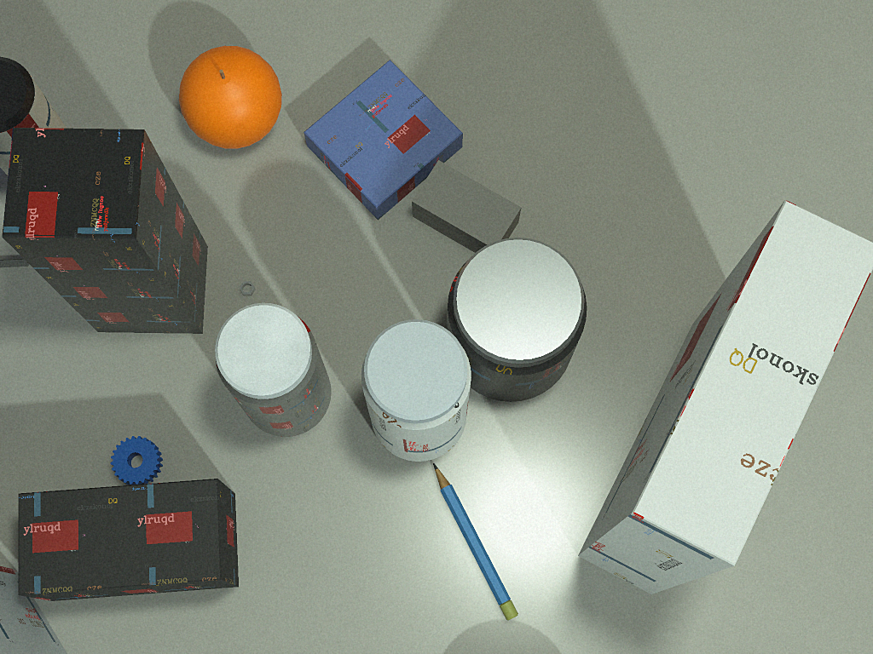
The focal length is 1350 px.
| 3D distance between the spot at (x=381, y=335) and the pencil located at (x=476, y=547) (centimeters) | 19.2 |
| sensor-to-spot at (x=154, y=461) distance (centimeters) | 92.0 |
| estimated depth of the spot at (x=212, y=560) (centimeters) | 84.0 |
